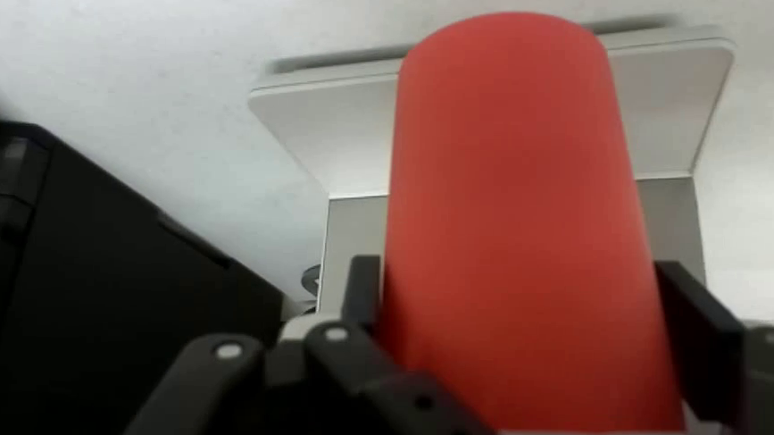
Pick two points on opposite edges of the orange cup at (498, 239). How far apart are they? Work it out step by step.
Actual size ≈ 6.3 cm
Edge pixels: (385, 263), (640, 211)
Size in the image = √((640 − 385)² + (263 − 211)²) = 260 px
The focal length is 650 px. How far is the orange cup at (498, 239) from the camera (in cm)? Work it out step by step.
Distance from the camera = focal length × actual size ÷ size in the image = 650 × 6.3 ÷ 260 = 15.8 cm
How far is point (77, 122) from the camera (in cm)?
34.5
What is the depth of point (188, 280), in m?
0.485
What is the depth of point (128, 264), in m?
0.418
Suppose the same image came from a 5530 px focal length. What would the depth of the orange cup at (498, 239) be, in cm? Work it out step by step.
Distance from the camera = focal length × actual size ÷ size in the image = 5530 × 6.3 ÷ 260 = 134.0 cm
